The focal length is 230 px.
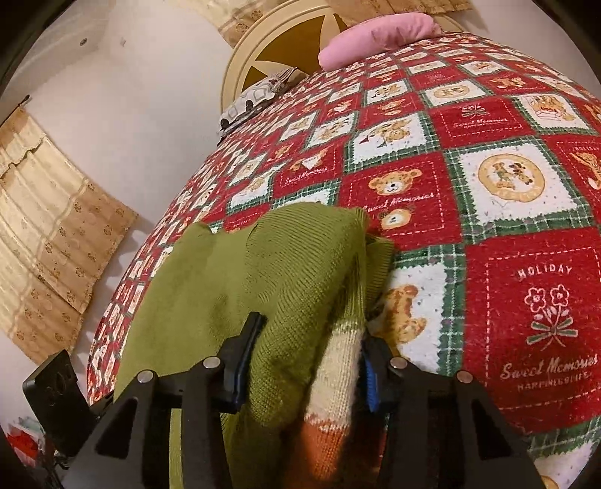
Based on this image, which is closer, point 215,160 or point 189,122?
point 215,160

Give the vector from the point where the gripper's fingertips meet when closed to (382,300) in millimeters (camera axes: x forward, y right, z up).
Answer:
(-14, 41, 15)

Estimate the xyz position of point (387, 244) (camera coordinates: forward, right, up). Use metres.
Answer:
(0.125, 0.048, 0.008)

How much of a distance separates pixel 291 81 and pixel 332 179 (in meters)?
1.370

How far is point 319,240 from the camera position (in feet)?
0.350

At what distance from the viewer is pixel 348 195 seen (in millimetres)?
183

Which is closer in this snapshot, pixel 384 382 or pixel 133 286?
pixel 384 382

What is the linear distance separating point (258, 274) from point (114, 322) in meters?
0.741

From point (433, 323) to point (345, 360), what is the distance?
46 mm

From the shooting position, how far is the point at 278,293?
0.101 m

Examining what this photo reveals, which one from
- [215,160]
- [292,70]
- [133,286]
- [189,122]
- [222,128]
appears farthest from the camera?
[189,122]

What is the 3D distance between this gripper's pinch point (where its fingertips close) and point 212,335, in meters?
0.058

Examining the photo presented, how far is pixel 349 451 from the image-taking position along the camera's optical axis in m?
0.076

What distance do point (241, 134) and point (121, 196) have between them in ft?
4.346

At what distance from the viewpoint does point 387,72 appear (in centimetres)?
35.6

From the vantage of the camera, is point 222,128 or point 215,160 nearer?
point 215,160

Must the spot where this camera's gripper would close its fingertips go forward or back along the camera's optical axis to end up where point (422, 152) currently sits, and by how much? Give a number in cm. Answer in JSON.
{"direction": "forward", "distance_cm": 2.8}

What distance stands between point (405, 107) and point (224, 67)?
1.713m

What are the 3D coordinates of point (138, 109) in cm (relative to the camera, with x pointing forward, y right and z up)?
(144.3, -158.8, 144.4)

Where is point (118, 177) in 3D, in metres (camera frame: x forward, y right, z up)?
(1.376, -1.535, 0.679)

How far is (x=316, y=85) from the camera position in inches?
27.57

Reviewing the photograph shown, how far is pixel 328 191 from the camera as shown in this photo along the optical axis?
20.2 centimetres

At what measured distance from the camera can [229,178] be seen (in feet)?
1.500

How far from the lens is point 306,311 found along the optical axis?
0.291 ft

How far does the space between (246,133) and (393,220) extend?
0.843 meters

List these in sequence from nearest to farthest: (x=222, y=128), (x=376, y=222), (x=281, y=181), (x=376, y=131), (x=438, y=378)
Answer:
(x=438, y=378) → (x=376, y=222) → (x=376, y=131) → (x=281, y=181) → (x=222, y=128)

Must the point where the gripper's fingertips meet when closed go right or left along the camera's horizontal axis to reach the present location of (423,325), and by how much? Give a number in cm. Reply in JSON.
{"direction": "right", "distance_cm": 5.5}
